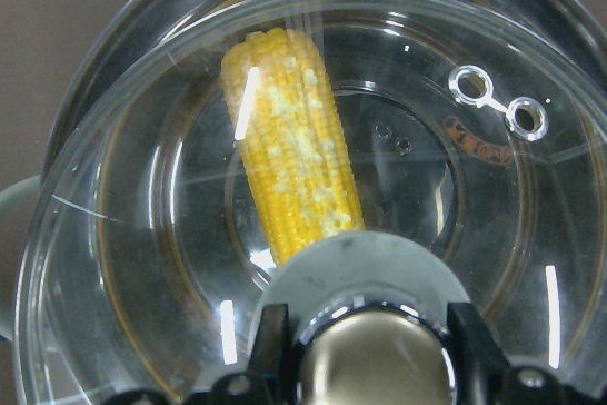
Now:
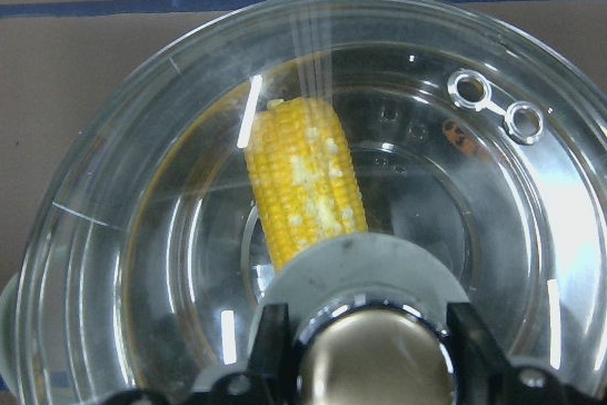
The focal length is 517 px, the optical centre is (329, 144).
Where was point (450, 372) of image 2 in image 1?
moved
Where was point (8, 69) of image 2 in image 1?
out of view
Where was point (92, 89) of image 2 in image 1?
[76, 37]
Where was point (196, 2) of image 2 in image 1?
out of view
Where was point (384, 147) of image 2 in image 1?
[368, 83]
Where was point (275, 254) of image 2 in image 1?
[256, 184]
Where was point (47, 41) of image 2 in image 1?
out of view
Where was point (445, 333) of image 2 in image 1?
moved
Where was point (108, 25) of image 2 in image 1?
out of view
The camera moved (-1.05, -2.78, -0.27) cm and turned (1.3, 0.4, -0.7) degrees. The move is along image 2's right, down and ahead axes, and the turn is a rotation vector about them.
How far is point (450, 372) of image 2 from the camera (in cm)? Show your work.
Same point in image 1: it moved, so can't triangulate
Estimated depth ≈ 13.2 cm
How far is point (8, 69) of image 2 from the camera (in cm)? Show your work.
Same point in image 1: out of view, so can't triangulate
Estimated depth ≈ 33.4 cm
